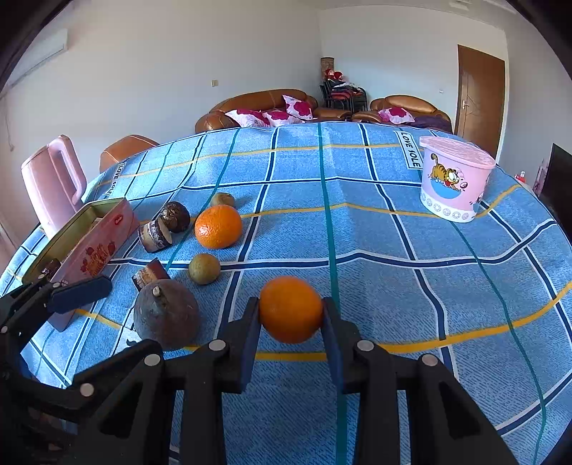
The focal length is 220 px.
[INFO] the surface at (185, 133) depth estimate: 7 feet.
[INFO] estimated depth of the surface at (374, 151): 1 foot.
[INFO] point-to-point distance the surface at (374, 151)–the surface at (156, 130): 8 feet.
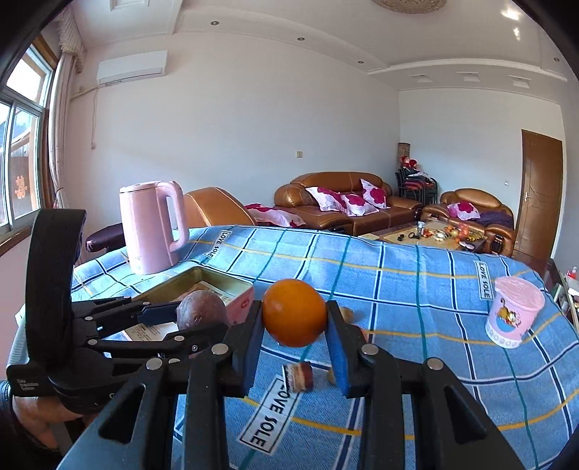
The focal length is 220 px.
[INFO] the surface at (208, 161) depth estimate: 7 feet.
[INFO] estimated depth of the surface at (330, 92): 9 feet.
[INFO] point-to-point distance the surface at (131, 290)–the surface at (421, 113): 16 feet.
